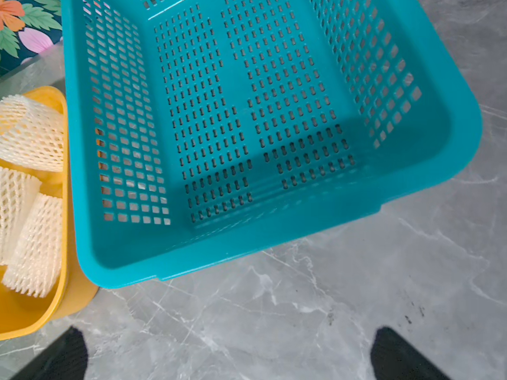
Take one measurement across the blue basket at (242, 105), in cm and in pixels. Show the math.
True span: about 27.7 cm
Edges: (71, 108), (467, 85)
Span in pixels = sqrt((467 - 71)^2 + (108 - 85)^2) = 397 px
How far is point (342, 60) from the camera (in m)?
0.264
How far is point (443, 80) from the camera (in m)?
0.159
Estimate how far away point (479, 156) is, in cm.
23.5
